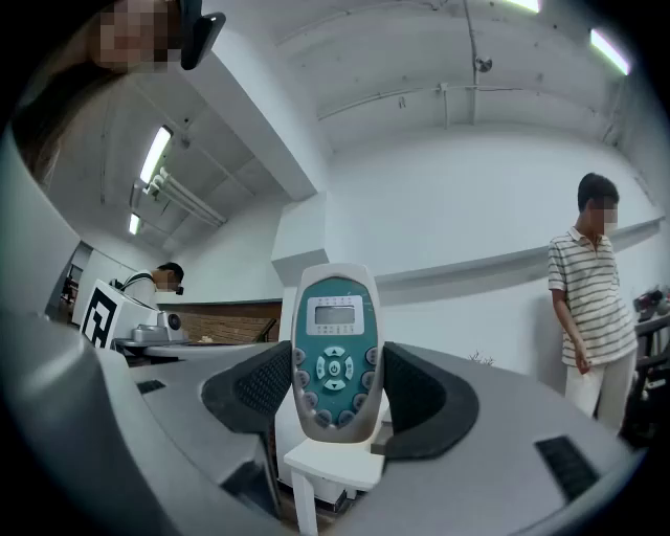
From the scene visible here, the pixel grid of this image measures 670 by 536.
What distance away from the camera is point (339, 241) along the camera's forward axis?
42.62 inches

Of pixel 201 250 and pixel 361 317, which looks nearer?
pixel 361 317

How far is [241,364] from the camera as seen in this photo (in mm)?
55

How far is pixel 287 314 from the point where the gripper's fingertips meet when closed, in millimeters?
972

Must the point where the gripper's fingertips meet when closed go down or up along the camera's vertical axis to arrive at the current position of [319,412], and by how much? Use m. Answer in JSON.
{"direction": "down", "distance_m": 0.030}

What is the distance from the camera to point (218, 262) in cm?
179.5

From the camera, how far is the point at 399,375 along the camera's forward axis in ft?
0.225

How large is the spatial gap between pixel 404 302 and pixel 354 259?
0.411 meters

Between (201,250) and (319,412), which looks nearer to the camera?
(319,412)

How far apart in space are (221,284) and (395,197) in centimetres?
194.2

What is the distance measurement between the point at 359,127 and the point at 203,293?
2.787 metres

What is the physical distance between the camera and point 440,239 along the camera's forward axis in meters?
0.818

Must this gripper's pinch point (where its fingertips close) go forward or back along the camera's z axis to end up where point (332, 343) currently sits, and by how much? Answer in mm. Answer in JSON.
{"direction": "back", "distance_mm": 19}

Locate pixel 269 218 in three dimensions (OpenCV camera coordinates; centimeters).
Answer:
(-76.3, -54.8, 167.7)

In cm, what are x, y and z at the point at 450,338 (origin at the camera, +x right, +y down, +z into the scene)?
(63.3, 40.2, 72.4)

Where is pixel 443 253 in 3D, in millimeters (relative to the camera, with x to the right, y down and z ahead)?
(590, -70, 779)

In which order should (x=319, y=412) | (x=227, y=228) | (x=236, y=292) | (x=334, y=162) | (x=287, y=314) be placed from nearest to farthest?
(x=319, y=412) → (x=287, y=314) → (x=236, y=292) → (x=334, y=162) → (x=227, y=228)

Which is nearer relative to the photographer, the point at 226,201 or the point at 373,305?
the point at 373,305

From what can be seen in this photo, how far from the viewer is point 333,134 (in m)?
1.556

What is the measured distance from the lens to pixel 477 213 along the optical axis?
0.772 metres

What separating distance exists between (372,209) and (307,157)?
656 mm

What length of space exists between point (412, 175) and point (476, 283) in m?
0.925

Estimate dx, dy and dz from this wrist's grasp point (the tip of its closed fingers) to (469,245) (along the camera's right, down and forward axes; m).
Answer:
(0.750, -0.170, 0.624)

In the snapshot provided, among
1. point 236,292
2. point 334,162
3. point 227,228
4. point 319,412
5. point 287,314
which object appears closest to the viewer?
point 319,412

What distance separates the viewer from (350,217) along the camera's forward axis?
114.8cm

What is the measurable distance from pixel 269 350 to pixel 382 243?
95.5 centimetres

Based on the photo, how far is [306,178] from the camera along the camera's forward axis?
104.9cm
